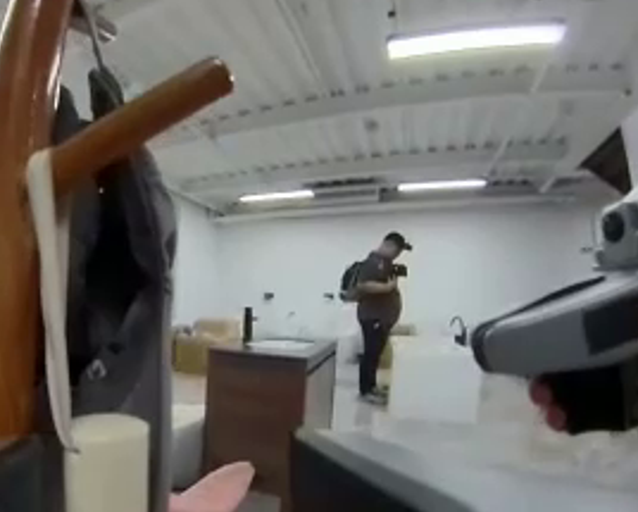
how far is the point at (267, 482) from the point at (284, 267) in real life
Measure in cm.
377

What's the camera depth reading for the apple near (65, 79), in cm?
Can't see any apple

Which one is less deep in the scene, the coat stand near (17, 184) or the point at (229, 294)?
coat stand near (17, 184)

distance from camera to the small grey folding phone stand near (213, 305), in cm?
Not in frame

